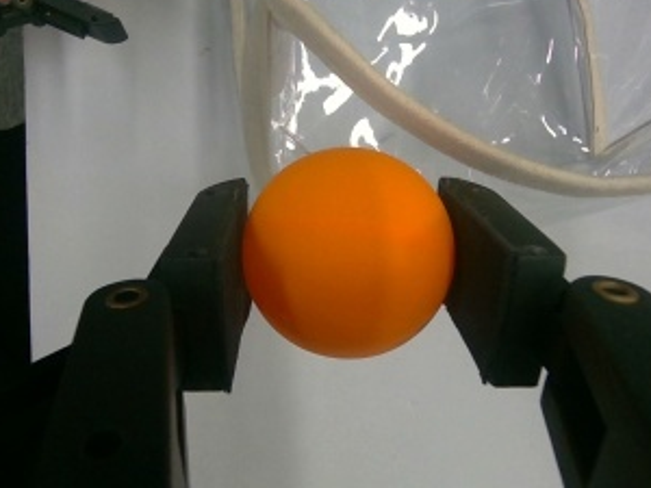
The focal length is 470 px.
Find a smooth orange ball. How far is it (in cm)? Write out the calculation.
Location: (346, 235)
Edge pixels: (244, 252), (452, 252)
Size in the image = 452 − 244 = 208 px
True size ≈ 4.3 cm
Distance = focal length × true size / size in the image = 470 × 4.3 / 208 = 9.7 cm
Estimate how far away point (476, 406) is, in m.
0.296
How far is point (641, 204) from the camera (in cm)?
30.6
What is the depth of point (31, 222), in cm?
32.0
